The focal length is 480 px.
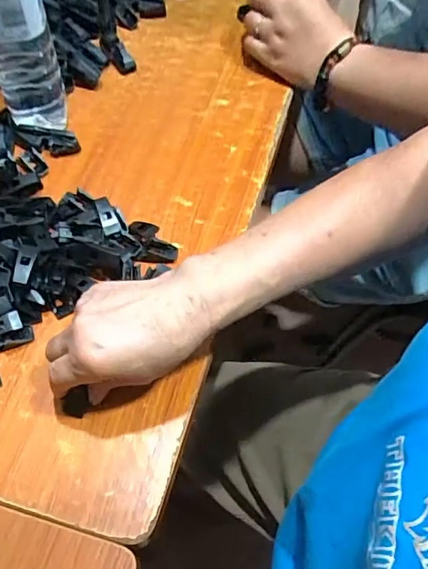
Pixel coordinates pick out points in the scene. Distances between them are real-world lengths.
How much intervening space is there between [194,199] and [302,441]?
10.65 inches

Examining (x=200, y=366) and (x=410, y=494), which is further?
(x=200, y=366)

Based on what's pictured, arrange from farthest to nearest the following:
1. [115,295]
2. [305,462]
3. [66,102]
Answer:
[66,102] → [305,462] → [115,295]

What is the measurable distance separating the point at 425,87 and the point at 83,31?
41.6 cm

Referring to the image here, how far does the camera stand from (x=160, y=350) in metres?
0.325

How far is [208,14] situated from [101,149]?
0.925 ft

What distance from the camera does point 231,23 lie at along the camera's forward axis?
2.381ft

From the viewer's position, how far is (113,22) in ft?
2.333

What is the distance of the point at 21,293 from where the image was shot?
0.419m

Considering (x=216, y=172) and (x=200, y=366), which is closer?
(x=200, y=366)

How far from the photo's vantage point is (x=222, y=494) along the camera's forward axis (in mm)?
508

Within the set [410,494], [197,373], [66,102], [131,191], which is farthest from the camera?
[66,102]

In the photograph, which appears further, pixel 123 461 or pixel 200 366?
pixel 200 366

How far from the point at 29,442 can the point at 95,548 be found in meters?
0.103

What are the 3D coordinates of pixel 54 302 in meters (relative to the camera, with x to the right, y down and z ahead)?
(-0.148, 0.019, 0.440)

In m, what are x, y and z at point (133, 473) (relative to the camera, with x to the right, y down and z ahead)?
(-0.063, 0.149, 0.352)

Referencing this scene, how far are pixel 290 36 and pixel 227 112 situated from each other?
0.109 m

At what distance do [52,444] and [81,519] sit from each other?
6.7 centimetres

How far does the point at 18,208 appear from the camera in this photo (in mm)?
501

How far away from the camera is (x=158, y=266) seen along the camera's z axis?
0.465 metres

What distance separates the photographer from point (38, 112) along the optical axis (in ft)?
1.882

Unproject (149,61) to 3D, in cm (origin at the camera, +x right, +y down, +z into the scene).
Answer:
(-8.6, -26.9, 67.1)

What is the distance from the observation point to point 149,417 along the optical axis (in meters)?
0.379
